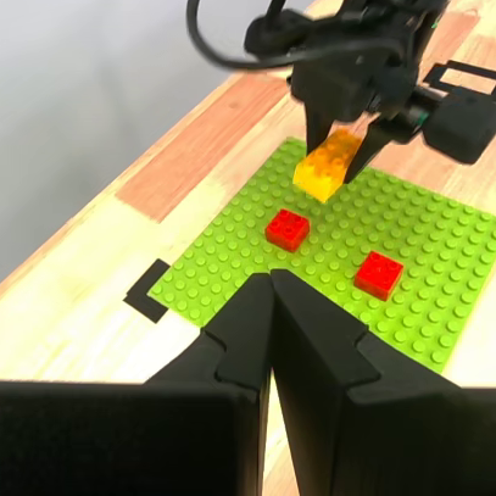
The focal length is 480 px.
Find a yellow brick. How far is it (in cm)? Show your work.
Position in the image: (321, 172)
Opposite edges: (312, 152), (345, 174)
Span in pixels = √((345 - 312)² + (174 - 152)²) = 40 px
Physical span ≈ 3.2 cm
Depth = focal length × physical span / span in pixels = 480 × 3.2 / 40 = 38.4 cm
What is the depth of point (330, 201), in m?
0.51
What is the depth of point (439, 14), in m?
0.30
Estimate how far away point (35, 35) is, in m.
0.99
